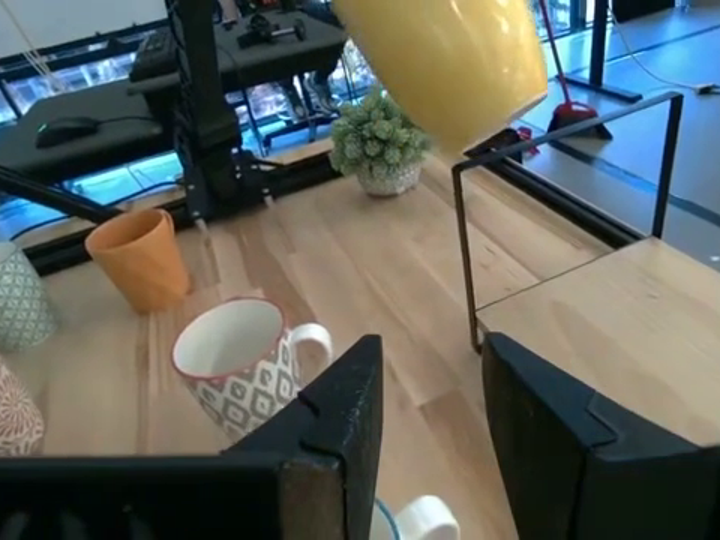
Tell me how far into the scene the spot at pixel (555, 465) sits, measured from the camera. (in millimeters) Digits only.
67
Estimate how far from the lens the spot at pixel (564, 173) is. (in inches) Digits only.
93.2
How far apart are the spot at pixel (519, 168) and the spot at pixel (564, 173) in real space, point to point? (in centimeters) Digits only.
190.8
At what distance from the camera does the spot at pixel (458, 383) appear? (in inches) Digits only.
16.2
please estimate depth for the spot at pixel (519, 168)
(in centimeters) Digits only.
66.9
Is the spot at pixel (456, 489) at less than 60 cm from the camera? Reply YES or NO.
YES
